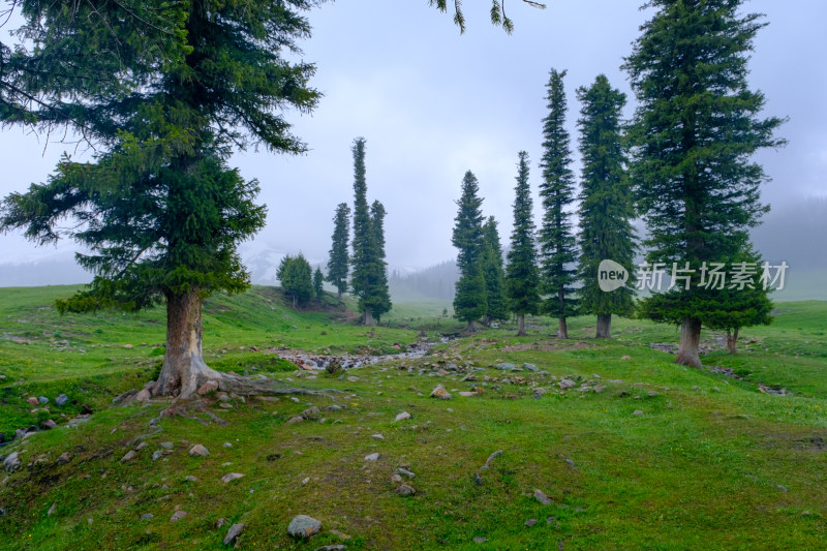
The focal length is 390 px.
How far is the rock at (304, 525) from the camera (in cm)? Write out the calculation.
Edge pixels: (287, 526), (321, 526)
Real span ≈ 39.4 cm
Span in pixels = 321 - 287 = 34 px
Depth = focal length * real span / span in pixels = 390 * 39.4 / 34 = 451.9 cm
